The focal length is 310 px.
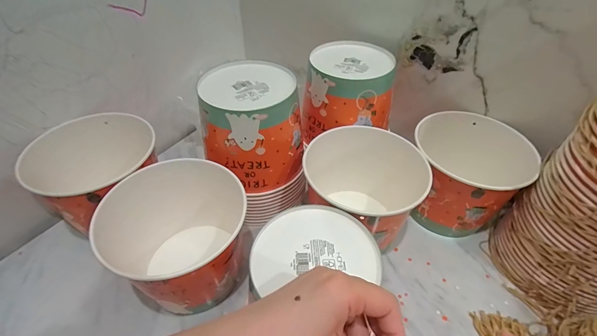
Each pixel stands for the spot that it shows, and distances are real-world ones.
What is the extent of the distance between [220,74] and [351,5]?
402mm

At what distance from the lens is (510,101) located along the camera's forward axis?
17.82 inches

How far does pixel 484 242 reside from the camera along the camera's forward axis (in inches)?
18.77

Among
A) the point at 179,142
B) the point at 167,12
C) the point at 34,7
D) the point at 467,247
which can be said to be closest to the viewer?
the point at 34,7

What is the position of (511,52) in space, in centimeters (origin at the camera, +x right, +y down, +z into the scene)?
(29.0, -15.7, 42.1)

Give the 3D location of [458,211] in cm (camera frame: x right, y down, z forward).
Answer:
(22.2, 6.0, 42.9)

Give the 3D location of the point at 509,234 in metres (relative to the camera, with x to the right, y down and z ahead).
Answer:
(0.296, 0.094, 0.434)

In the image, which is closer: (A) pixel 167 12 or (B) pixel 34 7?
(B) pixel 34 7

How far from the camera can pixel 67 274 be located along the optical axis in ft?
1.379

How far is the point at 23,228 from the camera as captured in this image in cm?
46.6

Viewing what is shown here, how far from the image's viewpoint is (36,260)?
44.5cm

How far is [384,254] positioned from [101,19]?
0.526m

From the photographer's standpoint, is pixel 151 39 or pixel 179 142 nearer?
pixel 151 39

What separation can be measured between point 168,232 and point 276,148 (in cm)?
20.3

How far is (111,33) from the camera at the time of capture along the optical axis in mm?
444

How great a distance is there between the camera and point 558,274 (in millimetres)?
373

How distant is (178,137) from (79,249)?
0.886ft

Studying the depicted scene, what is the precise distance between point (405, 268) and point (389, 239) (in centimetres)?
6.0

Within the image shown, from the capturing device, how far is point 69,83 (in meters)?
0.431

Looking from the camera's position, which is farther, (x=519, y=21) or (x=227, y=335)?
(x=519, y=21)

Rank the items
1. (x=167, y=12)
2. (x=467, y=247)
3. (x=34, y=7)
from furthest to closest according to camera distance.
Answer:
(x=167, y=12) > (x=467, y=247) > (x=34, y=7)

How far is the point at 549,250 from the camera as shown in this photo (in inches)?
14.83

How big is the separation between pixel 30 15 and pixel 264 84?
29.4 cm
